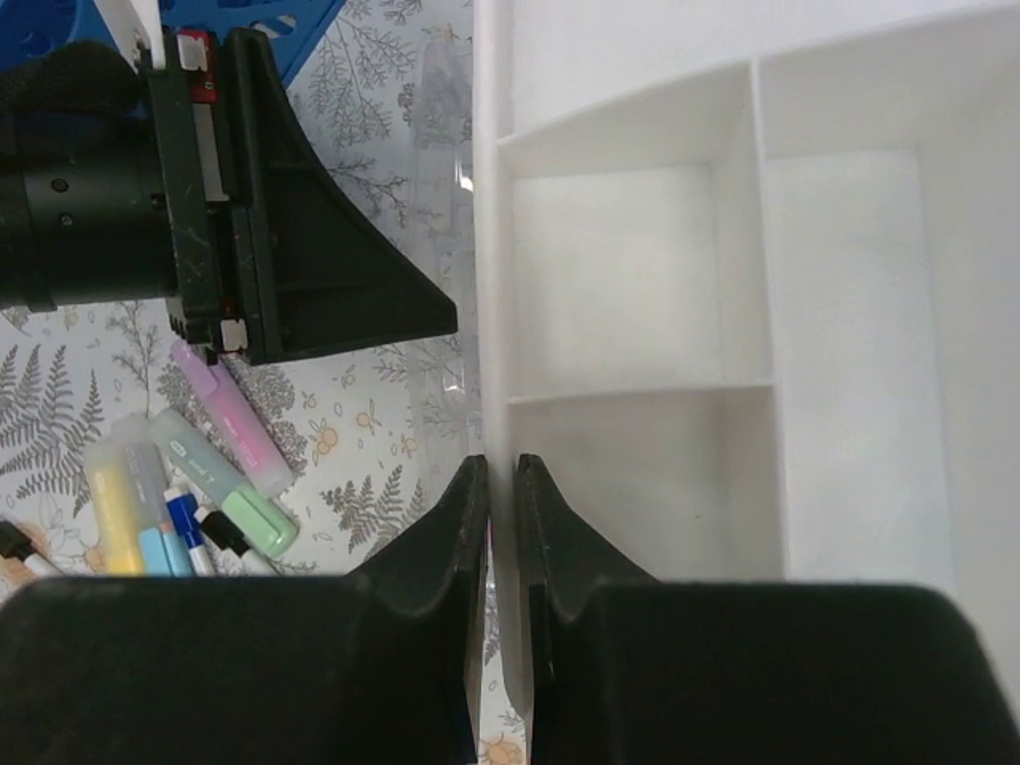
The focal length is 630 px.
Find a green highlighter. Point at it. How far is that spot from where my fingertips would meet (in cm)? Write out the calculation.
Where the fingertips would meet: at (504, 470), depth ≈ 14.9 cm
Green highlighter: at (266, 526), depth ≈ 37.0 cm
Ahead = object depth - fingertip depth = 37.0 - 14.9 = 22.1 cm
Right of the fingertips ≈ -14.3 cm
Down from the fingertips ≈ 6.2 cm
Straight-line distance = √(ahead² + right² + down²) = √(22.1² + (-14.3)² + 6.2²) = 27.0 cm
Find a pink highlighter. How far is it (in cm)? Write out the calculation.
Location: (217, 391)
Edges: (216, 425), (249, 403)
Size in the image = √((249 - 216)² + (425 - 403)²) = 40 px
Physical size ≈ 2.4 cm
Distance = focal length · physical size / size in the image = 630 · 2.4 / 40 = 37.8 cm
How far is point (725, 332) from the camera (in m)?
0.161
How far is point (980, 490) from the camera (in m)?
0.157
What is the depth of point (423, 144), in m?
0.392
